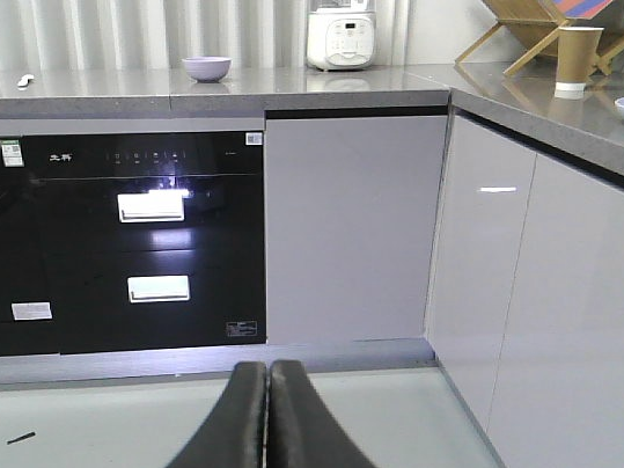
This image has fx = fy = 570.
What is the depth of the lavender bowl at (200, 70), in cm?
152.4
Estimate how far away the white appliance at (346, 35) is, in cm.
181.1
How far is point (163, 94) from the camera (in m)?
1.37
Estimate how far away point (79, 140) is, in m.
1.40
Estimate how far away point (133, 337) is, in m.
1.65
